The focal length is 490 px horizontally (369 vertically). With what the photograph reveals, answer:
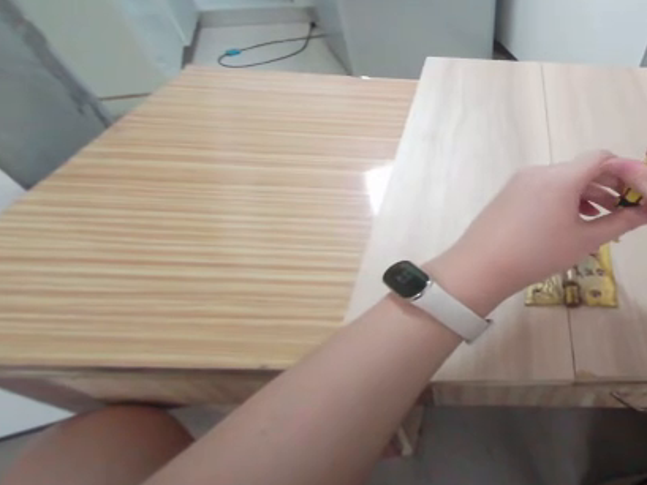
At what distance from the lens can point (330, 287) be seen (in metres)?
0.468

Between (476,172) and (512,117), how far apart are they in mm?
125

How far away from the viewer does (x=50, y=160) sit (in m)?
0.668

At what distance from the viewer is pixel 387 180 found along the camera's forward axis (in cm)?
50.9

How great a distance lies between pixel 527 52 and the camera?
1663mm

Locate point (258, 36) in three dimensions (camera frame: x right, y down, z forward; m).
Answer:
(-0.300, -1.136, 2.178)

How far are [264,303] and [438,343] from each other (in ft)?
0.678

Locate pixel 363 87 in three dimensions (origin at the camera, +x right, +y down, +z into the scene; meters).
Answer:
(0.036, -0.255, 0.631)

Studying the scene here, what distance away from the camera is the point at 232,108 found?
646 millimetres

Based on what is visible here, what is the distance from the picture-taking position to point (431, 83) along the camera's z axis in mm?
608

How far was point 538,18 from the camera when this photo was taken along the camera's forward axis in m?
1.492

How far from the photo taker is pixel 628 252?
0.391 metres

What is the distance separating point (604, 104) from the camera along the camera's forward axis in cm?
52.2

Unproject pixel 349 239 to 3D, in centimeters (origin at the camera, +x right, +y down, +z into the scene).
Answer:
(2.2, -0.3, 49.3)
